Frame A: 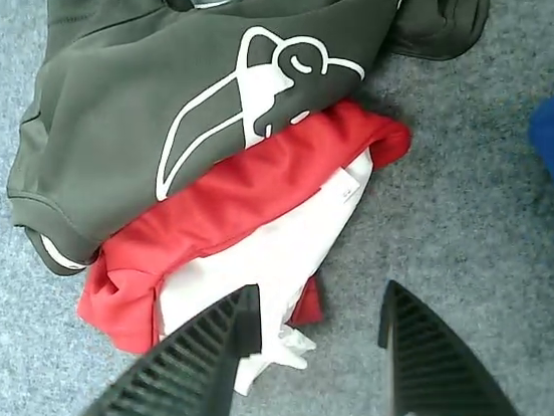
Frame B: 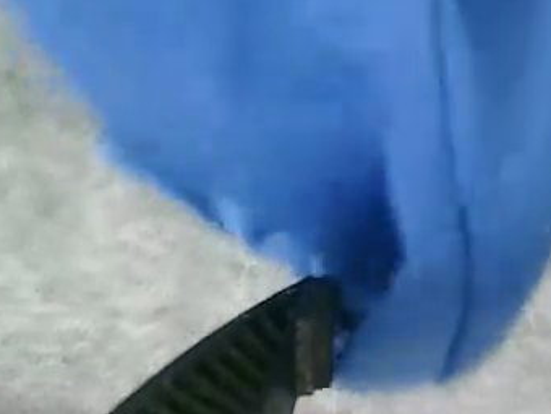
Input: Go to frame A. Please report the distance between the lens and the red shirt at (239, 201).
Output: 0.237m.
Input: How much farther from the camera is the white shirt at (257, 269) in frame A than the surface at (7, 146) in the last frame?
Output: 0.090m.
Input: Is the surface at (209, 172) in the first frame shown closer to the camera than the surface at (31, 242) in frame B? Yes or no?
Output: No.
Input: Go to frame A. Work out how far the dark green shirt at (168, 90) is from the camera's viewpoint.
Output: 0.229m.
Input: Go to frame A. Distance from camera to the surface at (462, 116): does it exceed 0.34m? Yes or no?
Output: No.
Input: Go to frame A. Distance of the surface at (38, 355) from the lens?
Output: 0.331m.
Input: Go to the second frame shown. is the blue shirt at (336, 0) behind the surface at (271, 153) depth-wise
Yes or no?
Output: No.
